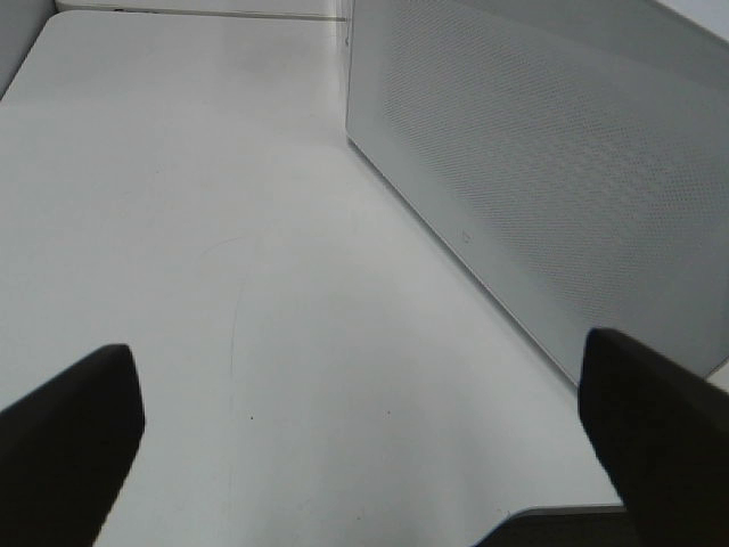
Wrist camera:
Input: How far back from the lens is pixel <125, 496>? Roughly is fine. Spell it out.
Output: Three hundred thirty-four millimetres
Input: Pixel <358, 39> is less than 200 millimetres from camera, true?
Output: No
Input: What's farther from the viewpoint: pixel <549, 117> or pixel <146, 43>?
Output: Pixel <146, 43>
